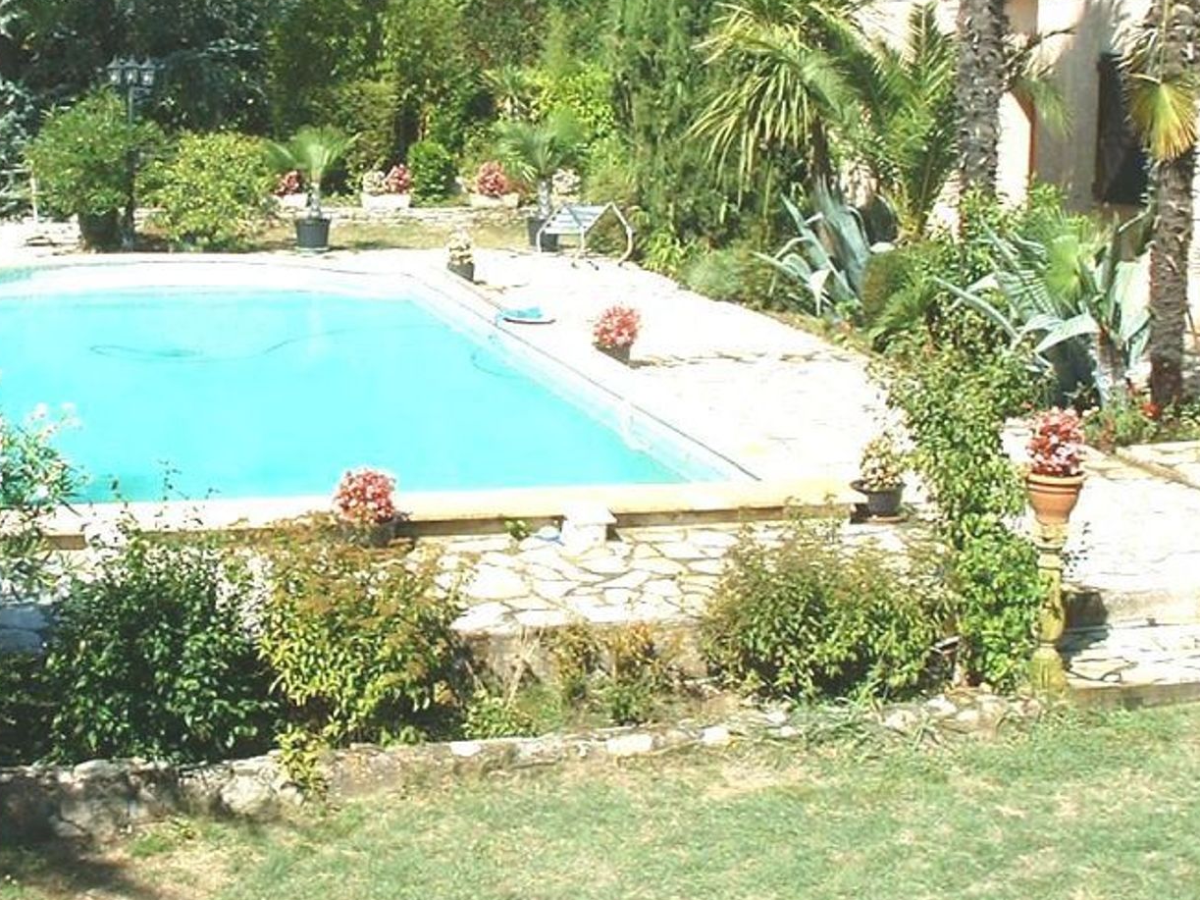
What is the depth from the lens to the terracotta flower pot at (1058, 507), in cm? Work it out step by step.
Edge pixels: (1054, 475), (1054, 541)
Actual size across the line of sight ≈ 27.1 cm
Size in the image = 541 - 475 = 66 px
Focal length ≈ 1780 px
Distance = focal length · actual size / size in the image = 1780 · 27.1 / 66 = 730.9 cm
